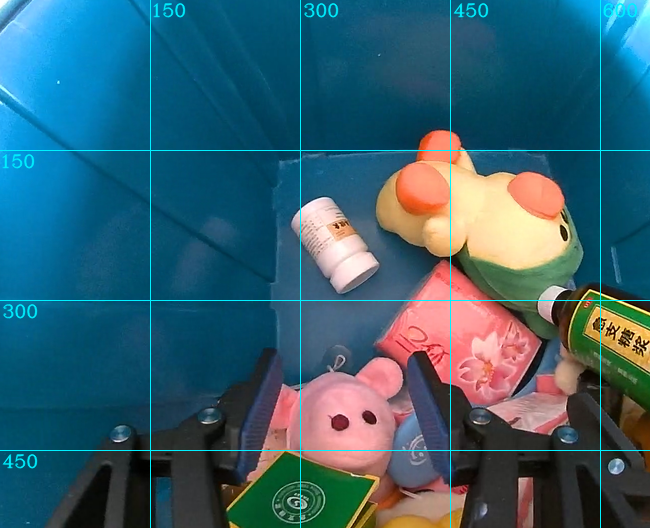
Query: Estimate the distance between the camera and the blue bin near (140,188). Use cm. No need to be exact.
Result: about 13 cm
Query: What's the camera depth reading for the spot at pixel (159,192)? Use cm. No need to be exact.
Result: about 14 cm
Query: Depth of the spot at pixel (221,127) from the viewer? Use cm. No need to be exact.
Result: about 20 cm
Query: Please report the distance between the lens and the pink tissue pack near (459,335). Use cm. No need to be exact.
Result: about 21 cm
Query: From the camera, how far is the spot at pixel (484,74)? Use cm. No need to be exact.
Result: about 18 cm
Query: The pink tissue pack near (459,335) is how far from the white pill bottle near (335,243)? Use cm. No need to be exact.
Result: about 12 cm
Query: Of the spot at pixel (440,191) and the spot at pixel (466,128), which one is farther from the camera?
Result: the spot at pixel (466,128)
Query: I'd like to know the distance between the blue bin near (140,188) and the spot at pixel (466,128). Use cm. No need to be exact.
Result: about 26 cm
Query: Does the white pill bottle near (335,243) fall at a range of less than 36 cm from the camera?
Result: yes
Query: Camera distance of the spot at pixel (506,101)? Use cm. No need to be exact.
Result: about 21 cm
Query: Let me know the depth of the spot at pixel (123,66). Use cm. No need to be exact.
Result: about 11 cm
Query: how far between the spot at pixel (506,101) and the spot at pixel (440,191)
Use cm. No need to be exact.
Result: about 12 cm
